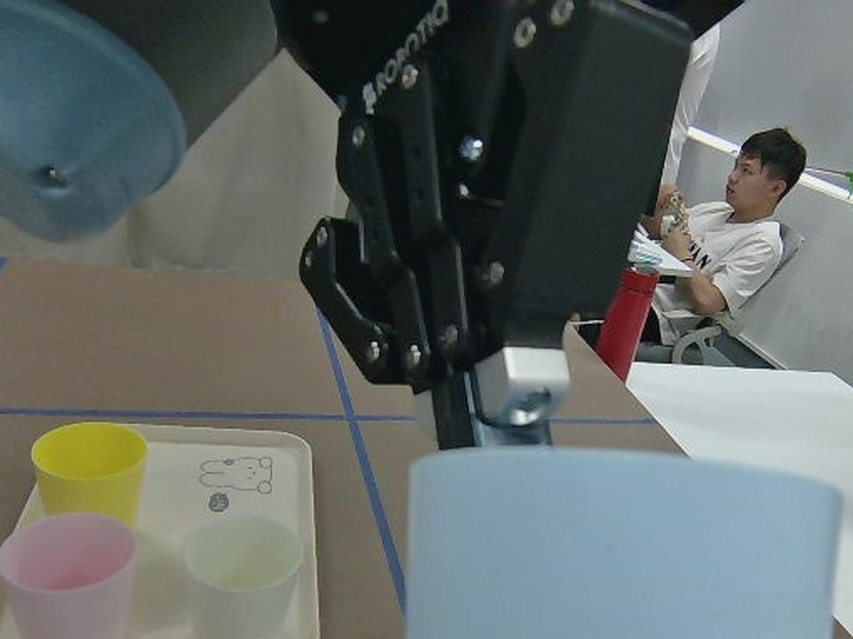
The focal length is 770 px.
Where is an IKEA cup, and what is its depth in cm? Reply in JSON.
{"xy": [620, 608], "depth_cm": 11.6}
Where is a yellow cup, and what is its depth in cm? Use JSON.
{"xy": [85, 462], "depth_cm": 59.9}
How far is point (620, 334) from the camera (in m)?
1.215
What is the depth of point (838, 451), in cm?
129.8
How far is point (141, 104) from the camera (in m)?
0.230
